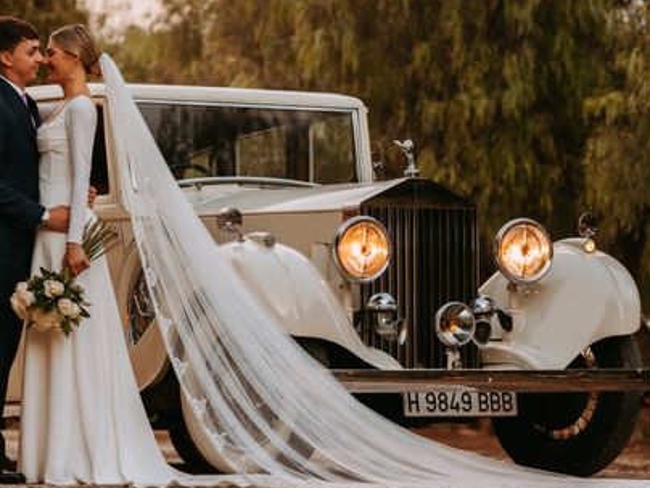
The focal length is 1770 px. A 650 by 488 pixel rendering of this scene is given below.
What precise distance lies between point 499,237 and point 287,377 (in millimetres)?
1612

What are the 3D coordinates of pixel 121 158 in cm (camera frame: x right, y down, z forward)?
(-97, -41, 841)

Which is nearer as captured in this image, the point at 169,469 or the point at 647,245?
the point at 169,469

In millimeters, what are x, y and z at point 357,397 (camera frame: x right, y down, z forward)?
(157, 728, 8430)

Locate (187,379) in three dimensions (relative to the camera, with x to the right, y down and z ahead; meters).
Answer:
(-0.60, 0.59, 7.69)

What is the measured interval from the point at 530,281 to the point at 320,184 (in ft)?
5.14

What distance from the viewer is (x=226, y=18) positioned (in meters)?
18.0

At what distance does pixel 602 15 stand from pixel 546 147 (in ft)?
3.98

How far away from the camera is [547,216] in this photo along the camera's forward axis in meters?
15.0

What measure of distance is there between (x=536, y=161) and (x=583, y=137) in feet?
1.92

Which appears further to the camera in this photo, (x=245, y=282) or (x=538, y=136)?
(x=538, y=136)

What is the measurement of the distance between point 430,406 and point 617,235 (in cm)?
712

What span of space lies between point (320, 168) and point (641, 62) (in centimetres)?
446

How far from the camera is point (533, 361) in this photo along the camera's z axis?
8.19m

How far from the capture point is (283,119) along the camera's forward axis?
9.62 meters

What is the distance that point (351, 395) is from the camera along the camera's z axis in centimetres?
766

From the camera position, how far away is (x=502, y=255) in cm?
855

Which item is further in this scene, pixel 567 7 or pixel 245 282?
pixel 567 7

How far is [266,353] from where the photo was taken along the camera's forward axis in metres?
7.51

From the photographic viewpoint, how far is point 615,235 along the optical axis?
14.4m

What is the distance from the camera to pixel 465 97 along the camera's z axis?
14.5m
